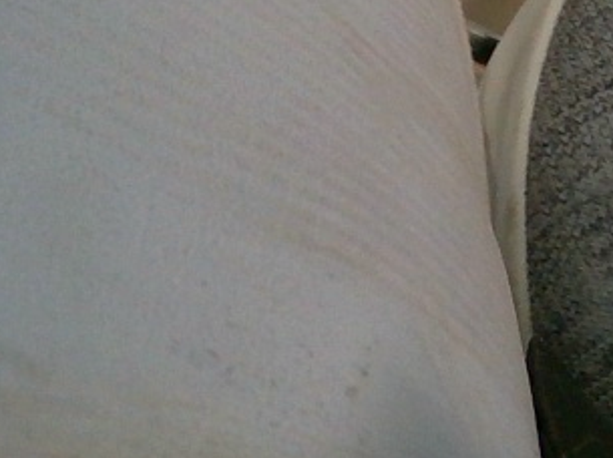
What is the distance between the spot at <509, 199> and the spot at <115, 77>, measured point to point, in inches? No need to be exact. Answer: 2
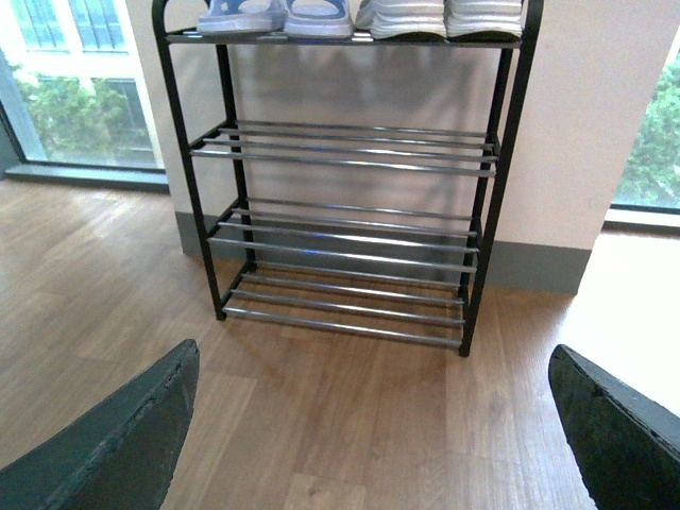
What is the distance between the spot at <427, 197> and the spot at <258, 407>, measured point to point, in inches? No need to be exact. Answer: 22
